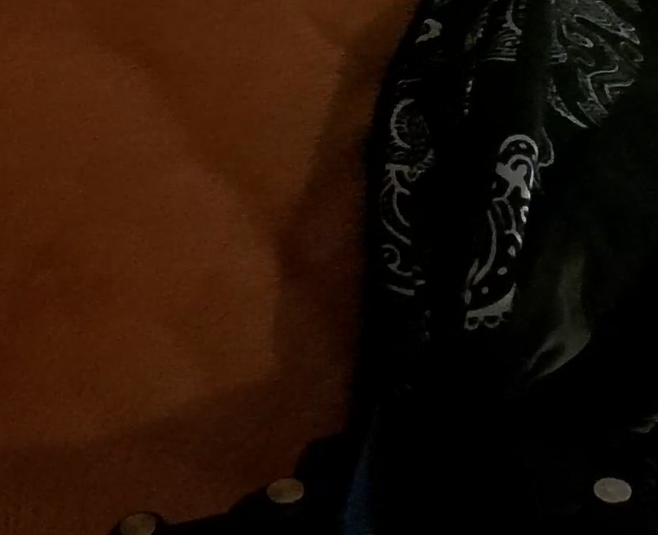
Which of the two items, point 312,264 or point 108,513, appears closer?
point 108,513

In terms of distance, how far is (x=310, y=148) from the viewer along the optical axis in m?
0.159

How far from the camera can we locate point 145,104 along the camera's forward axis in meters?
0.141

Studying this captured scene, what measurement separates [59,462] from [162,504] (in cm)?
2.8

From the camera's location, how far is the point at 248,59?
160 mm

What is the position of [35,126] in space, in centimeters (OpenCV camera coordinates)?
(-8.8, -3.9, 12.5)

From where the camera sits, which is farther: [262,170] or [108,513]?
[262,170]

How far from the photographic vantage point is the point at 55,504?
99mm

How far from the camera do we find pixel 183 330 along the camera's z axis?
0.414ft

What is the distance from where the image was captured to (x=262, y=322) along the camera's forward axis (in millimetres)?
135

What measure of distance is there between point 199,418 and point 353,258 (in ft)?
0.215

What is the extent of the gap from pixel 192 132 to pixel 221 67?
0.028 meters

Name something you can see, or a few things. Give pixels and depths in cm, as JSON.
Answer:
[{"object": "rust-orange bed cover", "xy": [83, 202], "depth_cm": 12.5}]

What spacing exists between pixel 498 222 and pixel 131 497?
4.84 inches

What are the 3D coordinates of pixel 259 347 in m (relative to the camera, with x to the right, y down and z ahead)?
(-0.019, 0.021, 0.133)

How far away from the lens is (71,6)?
13.9 centimetres

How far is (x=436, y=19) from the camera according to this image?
191 millimetres
